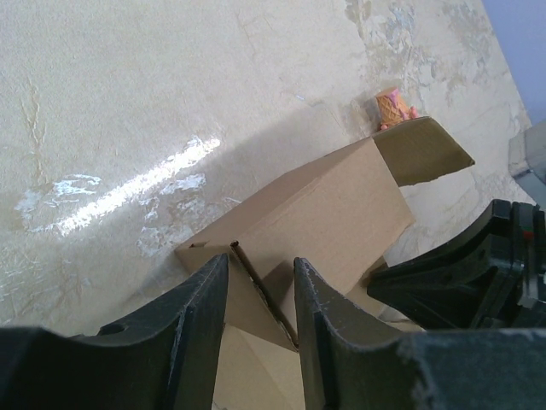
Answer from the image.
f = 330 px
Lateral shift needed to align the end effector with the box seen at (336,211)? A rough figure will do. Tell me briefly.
4 cm to the right, more or less.
